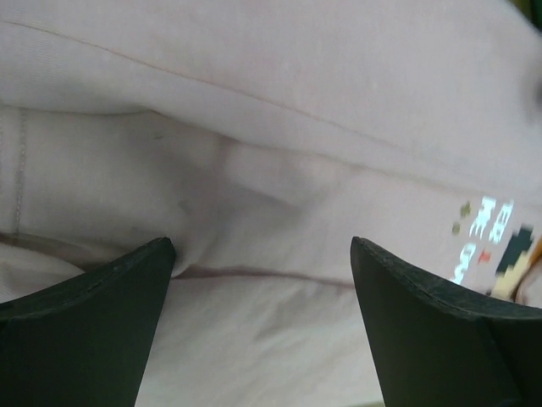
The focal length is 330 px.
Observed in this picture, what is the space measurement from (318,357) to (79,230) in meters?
0.157

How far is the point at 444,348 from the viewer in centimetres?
7.0

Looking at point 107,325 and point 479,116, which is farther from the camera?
point 479,116

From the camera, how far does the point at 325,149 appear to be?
0.167 m

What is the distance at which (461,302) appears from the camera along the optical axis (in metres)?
0.075

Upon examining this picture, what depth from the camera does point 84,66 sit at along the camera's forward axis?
0.380ft

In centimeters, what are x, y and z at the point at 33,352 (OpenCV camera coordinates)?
(-4.7, 2.8, 6.5)

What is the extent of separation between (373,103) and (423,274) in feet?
0.335

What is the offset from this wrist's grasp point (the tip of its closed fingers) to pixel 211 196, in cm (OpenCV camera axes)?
(-2.2, -2.2, 0.1)

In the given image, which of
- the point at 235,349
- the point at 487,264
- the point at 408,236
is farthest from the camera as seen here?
the point at 487,264

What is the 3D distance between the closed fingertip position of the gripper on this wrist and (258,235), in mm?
15

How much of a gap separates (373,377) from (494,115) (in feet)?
0.635

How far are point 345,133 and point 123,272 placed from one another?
12.2 centimetres

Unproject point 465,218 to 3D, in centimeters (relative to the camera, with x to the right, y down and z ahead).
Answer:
(13.0, 0.7, 22.3)

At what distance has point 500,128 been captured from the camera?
209 millimetres

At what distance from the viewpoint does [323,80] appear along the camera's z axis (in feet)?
0.511

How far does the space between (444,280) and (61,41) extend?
0.146 meters

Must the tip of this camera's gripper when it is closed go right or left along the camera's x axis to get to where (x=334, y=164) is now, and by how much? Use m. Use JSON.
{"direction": "right", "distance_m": 0.037}

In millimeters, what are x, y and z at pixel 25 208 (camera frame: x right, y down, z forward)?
(-94, 0, 125)

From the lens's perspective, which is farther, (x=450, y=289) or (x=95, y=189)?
(x=95, y=189)

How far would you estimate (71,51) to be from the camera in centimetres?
11.4

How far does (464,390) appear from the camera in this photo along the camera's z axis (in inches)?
2.64

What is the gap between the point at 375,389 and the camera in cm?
24.2

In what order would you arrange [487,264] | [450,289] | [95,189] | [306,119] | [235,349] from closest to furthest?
1. [450,289]
2. [95,189]
3. [306,119]
4. [235,349]
5. [487,264]

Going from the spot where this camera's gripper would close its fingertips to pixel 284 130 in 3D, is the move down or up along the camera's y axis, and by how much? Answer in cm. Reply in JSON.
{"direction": "up", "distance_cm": 5.3}

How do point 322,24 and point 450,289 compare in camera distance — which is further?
point 322,24

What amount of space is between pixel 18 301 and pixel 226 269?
0.310 ft
